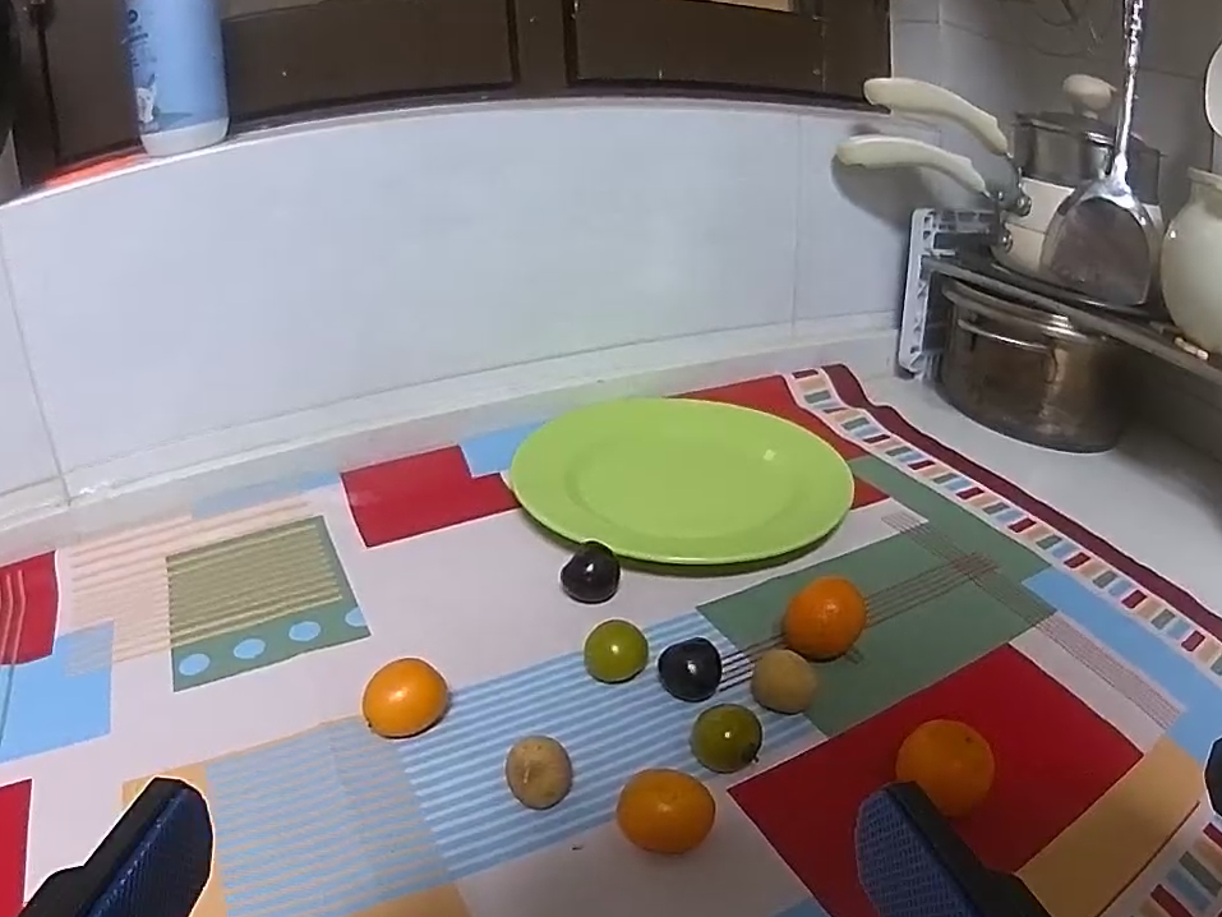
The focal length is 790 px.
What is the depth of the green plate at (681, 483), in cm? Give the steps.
Physical size: about 21.6 cm
Opposite edges: (510, 482), (852, 482)
Size in pixels = 852 - 510 = 342 px
Depth = focal length * physical size / size in pixels = 790 * 21.6 / 342 = 49.9 cm
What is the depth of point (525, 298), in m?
0.523
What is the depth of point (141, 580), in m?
0.444
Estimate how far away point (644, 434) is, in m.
0.549
